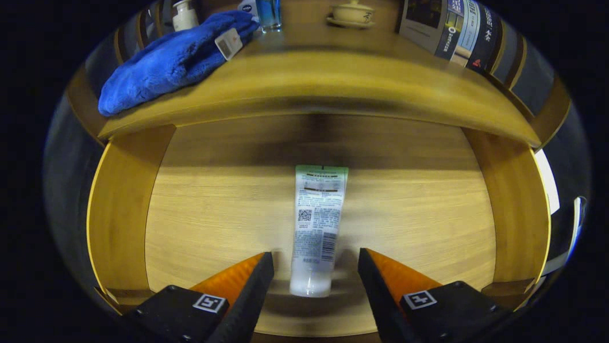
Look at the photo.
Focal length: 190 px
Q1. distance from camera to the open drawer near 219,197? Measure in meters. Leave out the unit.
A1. 0.208

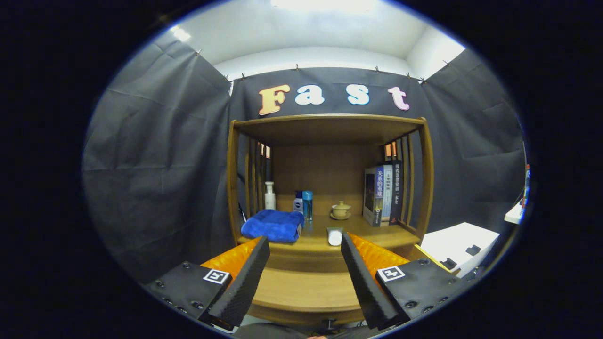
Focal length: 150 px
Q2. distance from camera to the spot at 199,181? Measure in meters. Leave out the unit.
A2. 0.819

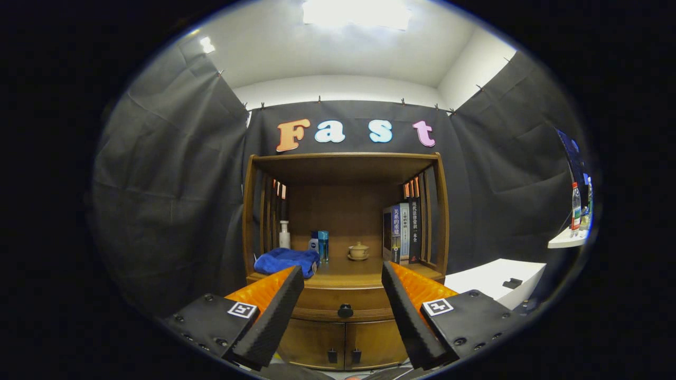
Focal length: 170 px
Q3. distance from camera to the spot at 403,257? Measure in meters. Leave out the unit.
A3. 0.559

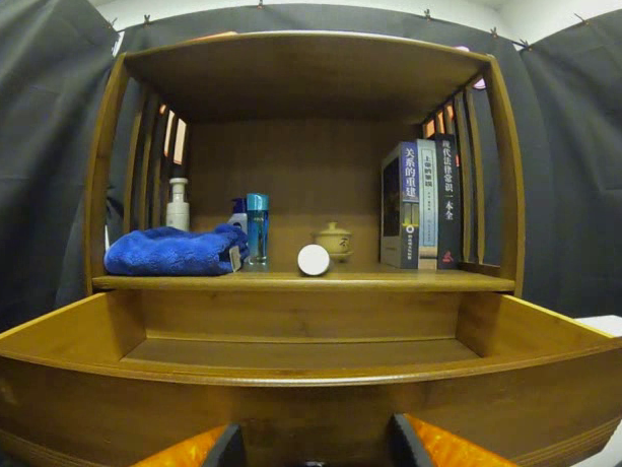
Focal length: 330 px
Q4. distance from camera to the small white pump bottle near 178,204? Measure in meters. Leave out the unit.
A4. 0.609

